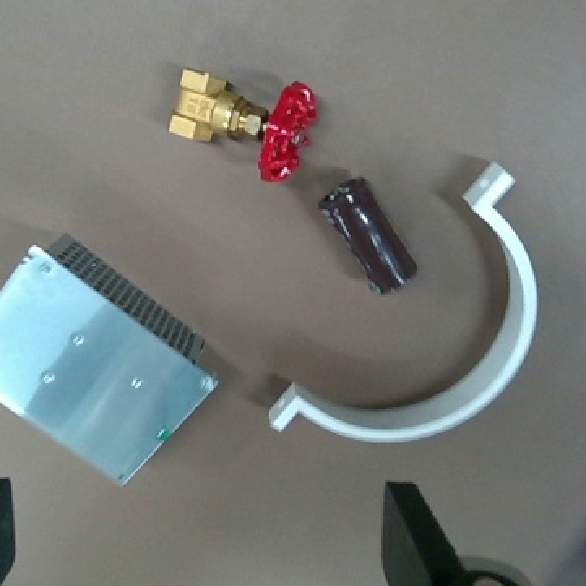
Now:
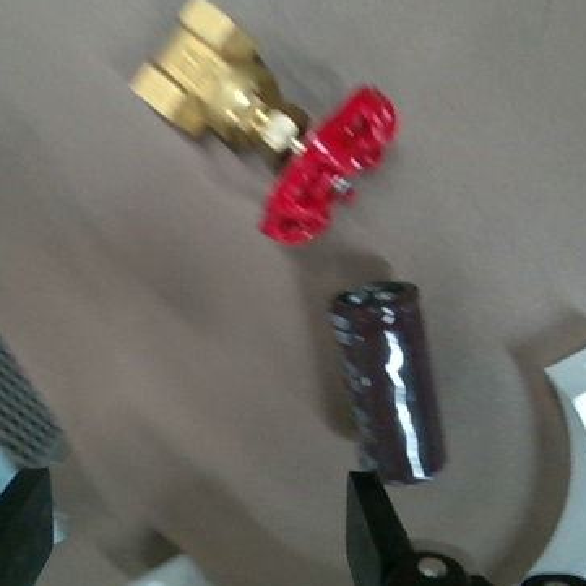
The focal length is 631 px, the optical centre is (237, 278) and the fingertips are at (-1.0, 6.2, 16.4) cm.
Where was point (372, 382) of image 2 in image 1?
[356, 240]
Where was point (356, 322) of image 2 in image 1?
[334, 209]
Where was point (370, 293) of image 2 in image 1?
[339, 190]
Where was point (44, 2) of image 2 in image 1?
[103, 99]
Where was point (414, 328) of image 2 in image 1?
[368, 201]
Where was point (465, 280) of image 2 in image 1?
[395, 163]
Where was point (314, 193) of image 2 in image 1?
[282, 151]
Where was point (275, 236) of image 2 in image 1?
[272, 179]
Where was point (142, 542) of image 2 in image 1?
[266, 383]
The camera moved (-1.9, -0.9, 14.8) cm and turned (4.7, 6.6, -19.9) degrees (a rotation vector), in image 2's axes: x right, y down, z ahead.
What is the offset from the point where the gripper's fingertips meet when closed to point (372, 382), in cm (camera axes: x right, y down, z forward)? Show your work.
Match in image 1: (356, 240)
Lens distortion: small
Corrected for the turn = (356, 240) rotated by (-4.7, -6.6, 19.9) degrees = (280, 321)
Parallax in x = 280 − 372 = -92 px
Pixels from centre = 280 − 237 = 43 px
Depth = (focal length × move right − pixels from centre × move ahead) ÷ parallax = (631 × (-1.9) − 43 × 14.8) ÷ (-92) = (-1198.9 − 636.4) ÷ (-92) = -1835.3 ÷ (-92) = 19.9 cm
Right of the camera = (x − centre x) × depth ÷ focal length = (372 − 237) × 19.9 ÷ 631 = 4.3 cm
Down from the camera = (y − centre y) × depth ÷ focal length = (382 − 278) × 19.9 ÷ 631 = 3.3 cm
From the fingertips = (right, down, depth) − fingertips = (4.3, 3.3, 19.9) − (-1.0, 6.2, 16.4) = (5.3, -2.9, 3.5) cm
Is that point where the fingertips would close? no
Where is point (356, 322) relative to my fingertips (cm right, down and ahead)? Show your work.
Match in image 1: (334, 209)
Lens distortion: small
Corrected for the turn = (334, 209) rotated by (-4.7, -6.6, 19.9) degrees = (270, 285)
Parallax in x = 270 − 356 = -86 px
Pixels from centre = 270 − 237 = 33 px
Depth = (focal length × move right − pixels from centre × move ahead) ÷ parallax = (631 × (-1.9) − 33 × 14.8) ÷ (-86) = (-1198.9 − 488.4) ÷ (-86) = -1687.3 ÷ (-86) = 19.6 cm
Right of the camera = (x − centre x) × depth ÷ focal length = (356 − 237) × 19.6 ÷ 631 = 3.7 cm
Down from the camera = (y − centre y) × depth ÷ focal length = (322 − 278) × 19.6 ÷ 631 = 1.4 cm
From the fingertips = (right, down, depth) − fingertips = (3.7, 1.4, 19.6) − (-1.0, 6.2, 16.4) = (4.7, -4.8, 3.2) cm
Is that point where the fingertips would close? no
